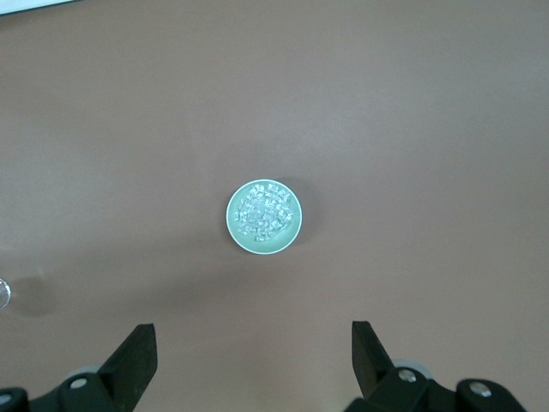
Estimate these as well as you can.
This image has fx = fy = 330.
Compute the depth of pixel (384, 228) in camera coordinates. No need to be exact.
around 64 centimetres
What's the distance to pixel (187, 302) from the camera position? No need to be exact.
around 66 centimetres
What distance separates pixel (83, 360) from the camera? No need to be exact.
around 67 centimetres
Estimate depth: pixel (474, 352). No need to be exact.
around 67 centimetres
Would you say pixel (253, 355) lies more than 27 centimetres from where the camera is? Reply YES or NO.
YES
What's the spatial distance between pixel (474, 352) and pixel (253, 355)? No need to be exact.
around 45 centimetres
